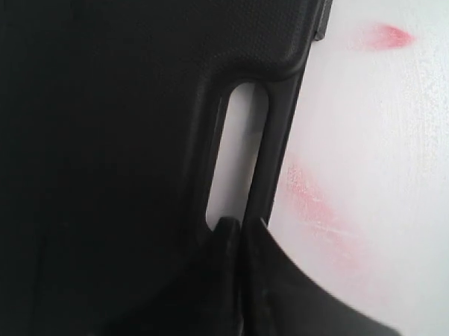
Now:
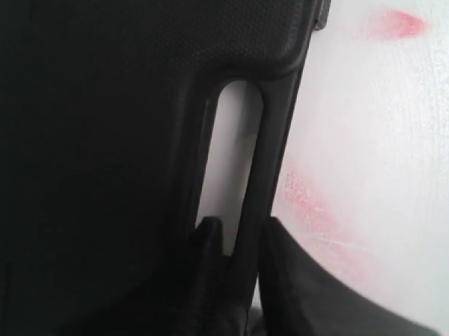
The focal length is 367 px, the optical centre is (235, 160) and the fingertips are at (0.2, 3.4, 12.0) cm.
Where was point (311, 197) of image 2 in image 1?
[310, 188]
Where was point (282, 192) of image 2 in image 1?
[284, 184]
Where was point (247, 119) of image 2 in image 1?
[254, 117]
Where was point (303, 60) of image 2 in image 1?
[304, 65]
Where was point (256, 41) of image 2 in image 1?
[264, 47]
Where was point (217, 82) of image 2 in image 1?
[229, 83]
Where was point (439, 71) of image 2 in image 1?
[424, 78]
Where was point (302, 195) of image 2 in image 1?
[302, 187]
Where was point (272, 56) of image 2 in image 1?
[277, 61]
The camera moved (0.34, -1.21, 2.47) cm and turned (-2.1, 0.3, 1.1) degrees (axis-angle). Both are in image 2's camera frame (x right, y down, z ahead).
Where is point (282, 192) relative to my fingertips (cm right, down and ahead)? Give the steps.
Match in image 1: (284, 184)
Lens distortion: small
Corrected for the turn = (284, 184) rotated by (2.1, -0.3, -1.1) degrees = (282, 170)
Parallax in y = 170 - 192 = -22 px
Pixels from centre = 170 - 160 = 10 px
Depth = (focal length * move down - pixels from centre * move ahead) / parallax = (367 * (-1.21) - 10 * 2.47) / (-22) = (-444.07 - 24.7) / (-22) = -468.77 / (-22) = 21.3 cm
Right of the camera = (x - centre x) * depth / focal length = (282 - 235) * 21.3 / 367 = 2.7 cm
Down from the camera = (y - centre y) * depth / focal length = (192 - 160) * 21.3 / 367 = 1.9 cm
From the fingertips = (right, down, depth) - fingertips = (2.7, 1.9, 21.3) - (0.2, 3.4, 12.0) = (2.5, -1.5, 9.3) cm
Is that point where the fingertips would close? no
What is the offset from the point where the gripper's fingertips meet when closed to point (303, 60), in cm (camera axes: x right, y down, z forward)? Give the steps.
Match in image 1: (304, 65)
Lens distortion: small
Corrected for the turn = (304, 65) rotated by (2.1, -0.3, -1.1) degrees = (301, 49)
Parallax in y = 49 - 60 = -11 px
Pixels from centre = 49 - 160 = -111 px
Depth = (focal length * move down - pixels from centre * move ahead) / parallax = (367 * (-1.21) - (-111) * 2.47) / (-11) = (-444.07 - (-274.17)) / (-11) = -169.9 / (-11) = 15.4 cm
Right of the camera = (x - centre x) * depth / focal length = (303 - 235) * 15.4 / 367 = 2.9 cm
Down from the camera = (y - centre y) * depth / focal length = (60 - 160) * 15.4 / 367 = -4.2 cm
From the fingertips = (right, down, depth) - fingertips = (2.9, -4.2, 15.4) - (0.2, 3.4, 12.0) = (2.7, -7.6, 3.4) cm
Is that point where the fingertips would close? no
